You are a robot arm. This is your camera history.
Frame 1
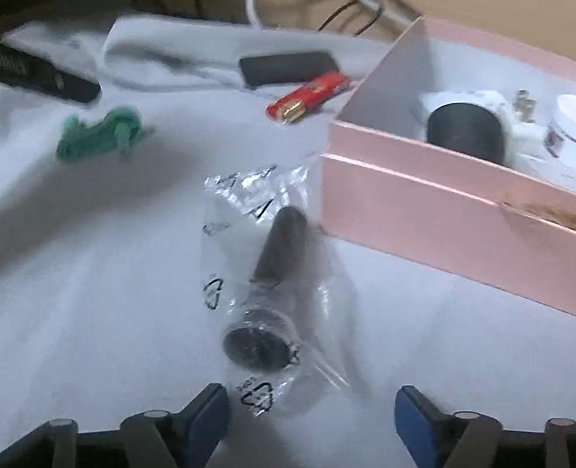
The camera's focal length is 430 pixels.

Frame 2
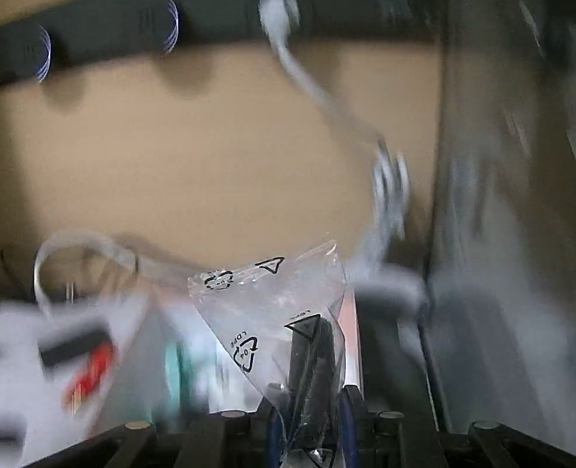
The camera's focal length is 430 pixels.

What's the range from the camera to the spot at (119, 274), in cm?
I'd say 53.2cm.
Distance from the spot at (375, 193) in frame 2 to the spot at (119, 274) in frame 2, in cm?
About 33.0cm.
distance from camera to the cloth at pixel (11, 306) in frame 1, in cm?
It's roughly 20.4cm from the lens.
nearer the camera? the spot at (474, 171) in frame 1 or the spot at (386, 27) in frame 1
I'd say the spot at (474, 171) in frame 1.
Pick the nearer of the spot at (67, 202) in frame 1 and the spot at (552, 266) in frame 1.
That's the spot at (552, 266) in frame 1.
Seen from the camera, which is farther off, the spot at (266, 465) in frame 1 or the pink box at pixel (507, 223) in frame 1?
The pink box at pixel (507, 223) in frame 1.
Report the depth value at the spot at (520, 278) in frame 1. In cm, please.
18.7cm or so.
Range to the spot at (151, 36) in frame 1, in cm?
37.5cm from the camera.
